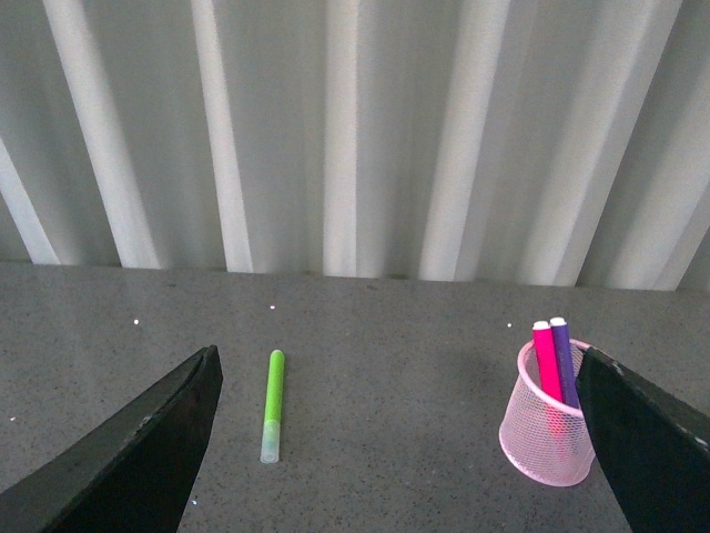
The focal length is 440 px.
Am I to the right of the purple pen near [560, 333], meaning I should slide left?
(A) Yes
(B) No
(B) No
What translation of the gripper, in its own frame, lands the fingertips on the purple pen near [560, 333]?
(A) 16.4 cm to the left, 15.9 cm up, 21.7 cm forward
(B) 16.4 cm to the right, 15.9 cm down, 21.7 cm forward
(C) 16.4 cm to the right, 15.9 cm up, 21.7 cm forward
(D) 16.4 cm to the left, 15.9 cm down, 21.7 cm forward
(B) 16.4 cm to the right, 15.9 cm down, 21.7 cm forward
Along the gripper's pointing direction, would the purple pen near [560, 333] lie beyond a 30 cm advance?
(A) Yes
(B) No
(B) No
